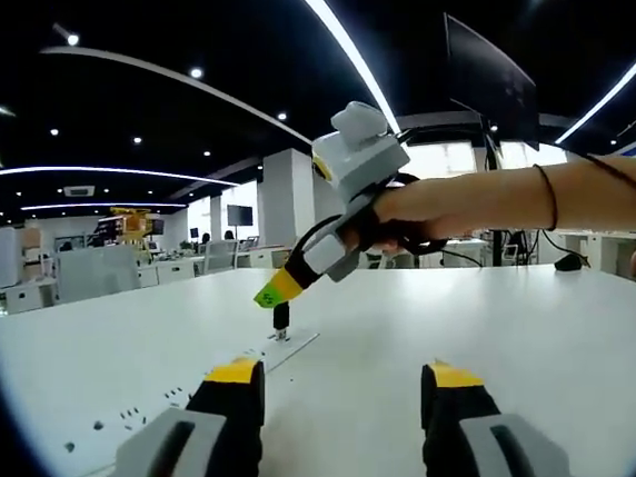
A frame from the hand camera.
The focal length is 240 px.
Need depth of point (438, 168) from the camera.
3967 mm
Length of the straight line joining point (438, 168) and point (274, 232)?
3369 mm
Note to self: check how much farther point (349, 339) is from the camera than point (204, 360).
41 mm
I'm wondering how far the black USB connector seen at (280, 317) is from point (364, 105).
209 mm
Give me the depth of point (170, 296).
456 mm
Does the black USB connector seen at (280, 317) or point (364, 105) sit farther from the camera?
the black USB connector seen at (280, 317)
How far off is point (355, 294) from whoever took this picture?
405 mm
